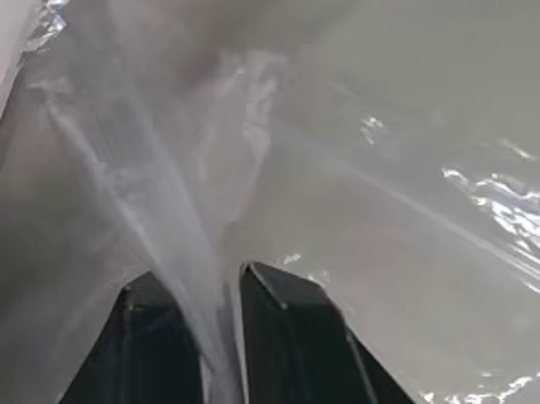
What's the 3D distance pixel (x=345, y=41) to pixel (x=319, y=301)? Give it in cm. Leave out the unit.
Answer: 9.0
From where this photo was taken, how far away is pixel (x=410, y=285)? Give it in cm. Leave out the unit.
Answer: 12.6
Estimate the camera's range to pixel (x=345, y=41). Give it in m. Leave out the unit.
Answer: 0.161
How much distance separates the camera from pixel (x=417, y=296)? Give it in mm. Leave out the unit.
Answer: 125
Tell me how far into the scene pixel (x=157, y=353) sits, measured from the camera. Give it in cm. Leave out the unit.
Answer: 7.1
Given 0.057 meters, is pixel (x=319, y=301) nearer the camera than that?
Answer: nope
